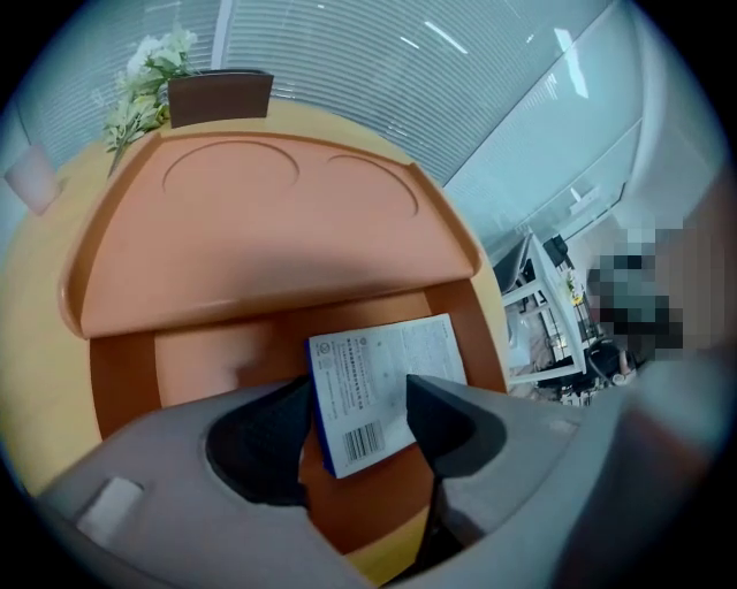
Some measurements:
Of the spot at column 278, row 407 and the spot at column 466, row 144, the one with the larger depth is the spot at column 466, row 144.
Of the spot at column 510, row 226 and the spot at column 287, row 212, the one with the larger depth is the spot at column 510, row 226.
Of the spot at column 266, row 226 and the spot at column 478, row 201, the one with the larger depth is the spot at column 478, row 201.
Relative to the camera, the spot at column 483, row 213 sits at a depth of 44.4 inches.
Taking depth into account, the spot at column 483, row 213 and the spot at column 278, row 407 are 61.7 inches apart.
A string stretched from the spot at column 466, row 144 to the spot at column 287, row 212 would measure 40.2 inches.
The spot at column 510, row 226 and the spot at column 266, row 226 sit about 78.9 inches from each other.
